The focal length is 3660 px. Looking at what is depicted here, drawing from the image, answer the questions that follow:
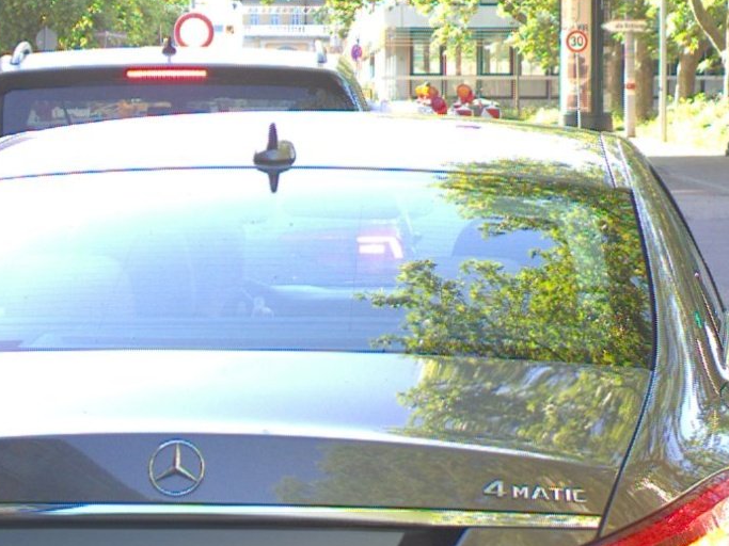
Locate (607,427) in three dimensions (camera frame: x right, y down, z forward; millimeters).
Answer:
(338, 213, 5094)

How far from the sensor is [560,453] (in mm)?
5148

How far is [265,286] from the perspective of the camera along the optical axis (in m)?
7.51

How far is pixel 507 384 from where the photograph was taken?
17.1 ft

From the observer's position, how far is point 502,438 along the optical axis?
5128 mm

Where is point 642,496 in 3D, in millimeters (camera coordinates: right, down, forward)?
(391, 312, 5169)

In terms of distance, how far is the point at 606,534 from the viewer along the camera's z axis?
204 inches

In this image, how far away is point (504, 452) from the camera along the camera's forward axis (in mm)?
5126

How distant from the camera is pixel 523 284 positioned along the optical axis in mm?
5985

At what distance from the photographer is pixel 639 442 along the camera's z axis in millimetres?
5126

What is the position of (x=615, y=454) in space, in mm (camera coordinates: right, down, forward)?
(352, 253, 5146)

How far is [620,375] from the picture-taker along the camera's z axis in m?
5.54
